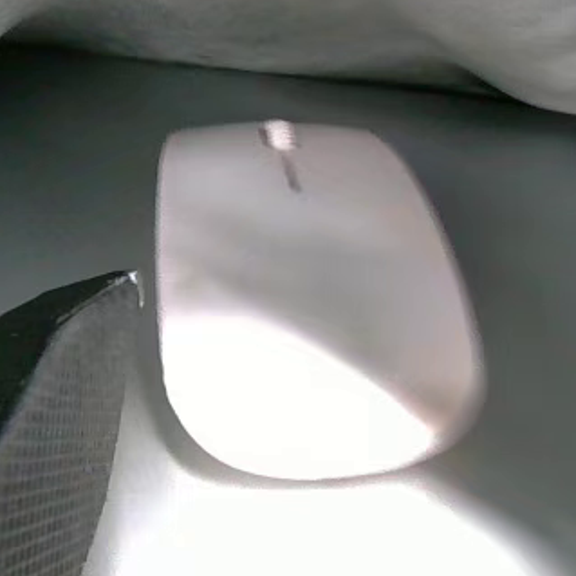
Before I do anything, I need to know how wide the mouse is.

5.6 centimetres

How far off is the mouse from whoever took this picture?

12.4 centimetres

